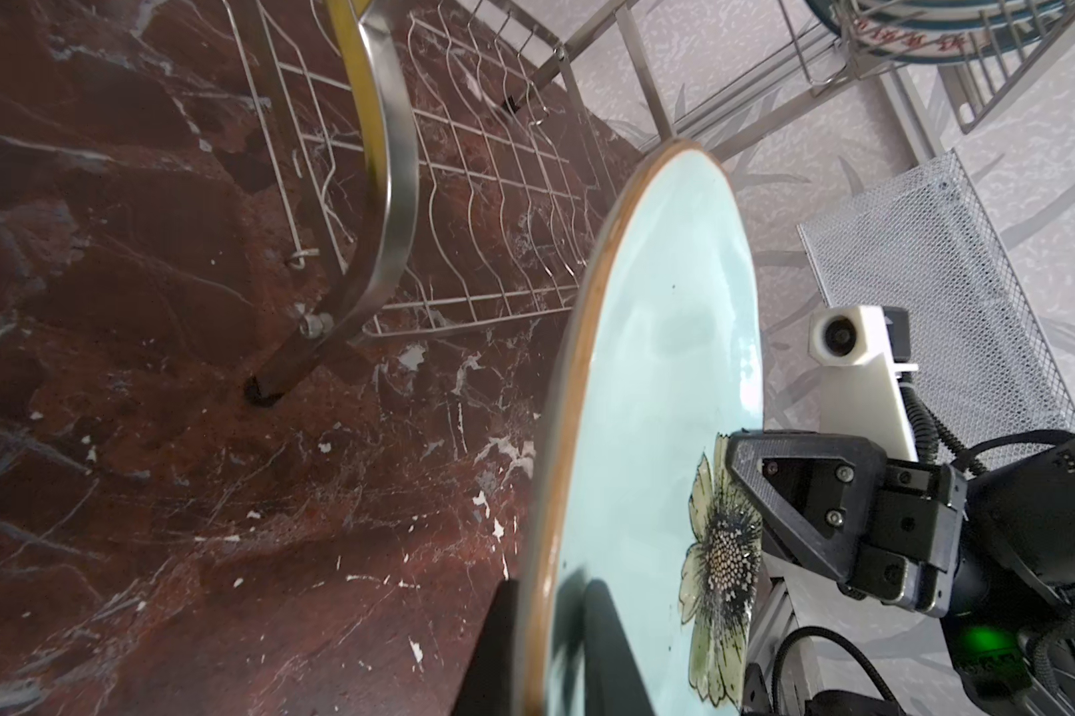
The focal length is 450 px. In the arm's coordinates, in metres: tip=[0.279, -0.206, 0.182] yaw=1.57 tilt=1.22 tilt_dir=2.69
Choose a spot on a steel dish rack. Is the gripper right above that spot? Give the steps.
Steel dish rack: pixel (460, 252)
Spot straight below the gripper: (244, 632)
Offset right in the picture ≈ 0.075 m
Offset up in the picture ≈ 0.248 m
Picture right, in the arm's axes = (cos(yaw), sin(yaw)) = (cos(1.57), sin(1.57)) = (0.001, 1.000)
Picture up, in the arm's axes = (-sin(yaw), cos(yaw)) = (-1.000, 0.001)
Move = offset right × picture right + offset up × picture up = 0.075 × (0.001, 1.000) + 0.248 × (-1.000, 0.001) = (-0.248, 0.075) m
Goal = tip + move = (0.279, -0.206) + (-0.248, 0.075) = (0.031, -0.131) m
Length of the move = √((-0.248)² + 0.075²) = 0.259 m
Lined up (within 0.02 m)? 0.259 ≥ 0.02, so no
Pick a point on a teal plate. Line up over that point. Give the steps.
Teal plate: pixel (660, 405)
Spot straight below the gripper: (244, 632)
Offset right in the picture ≈ 0.046 m
Offset up in the picture ≈ 0.059 m
Picture right, in the arm's axes = (cos(yaw), sin(yaw)) = (cos(1.57), sin(1.57)) = (0.001, 1.000)
Picture up, in the arm's axes = (-sin(yaw), cos(yaw)) = (-1.000, 0.001)
Move = offset right × picture right + offset up × picture up = 0.046 × (0.001, 1.000) + 0.059 × (-1.000, 0.001) = (-0.059, 0.046) m
Goal = tip + move = (0.279, -0.206) + (-0.059, 0.046) = (0.220, -0.160) m
Length of the move = √((-0.059)² + 0.046²) = 0.075 m
Lined up before moving (within 0.02 m)? 0.075 ≥ 0.02, so no
